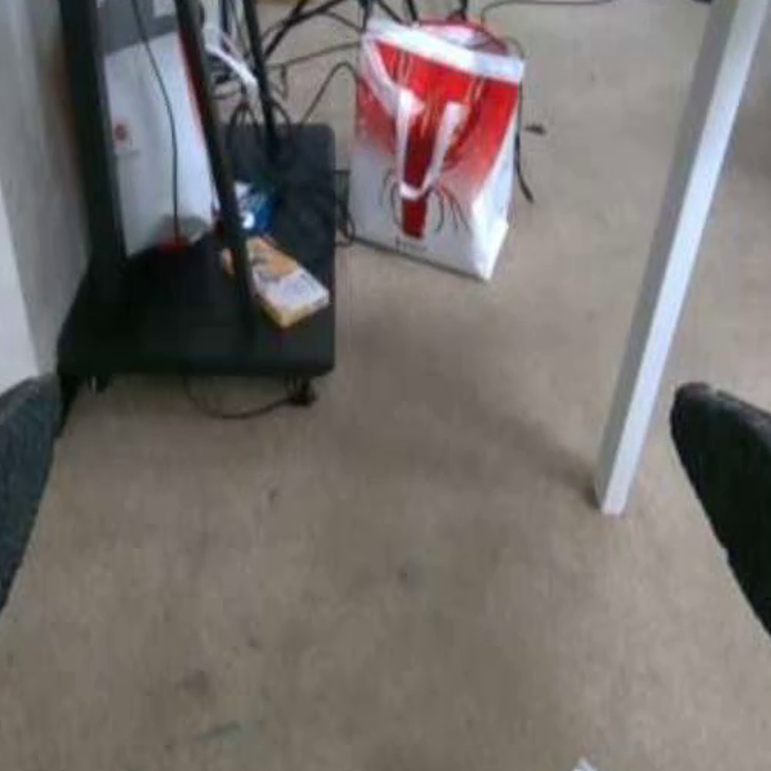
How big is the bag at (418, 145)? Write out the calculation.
Physical size ≈ 28.7 cm
Edge pixels: (355, 139), (514, 155)
Apparent size = √((514 − 355)² + (155 − 139)²) = 160 px
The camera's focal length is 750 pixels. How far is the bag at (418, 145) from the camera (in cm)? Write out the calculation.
Distance = focal length × physical size ÷ apparent size = 750 × 28.7 ÷ 160 = 134.5 cm
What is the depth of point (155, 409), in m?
1.148
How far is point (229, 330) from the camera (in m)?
1.153
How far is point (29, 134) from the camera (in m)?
1.009
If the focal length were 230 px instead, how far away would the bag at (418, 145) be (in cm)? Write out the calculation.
Distance = focal length × physical size ÷ apparent size = 230 × 28.7 ÷ 160 = 41.3 cm
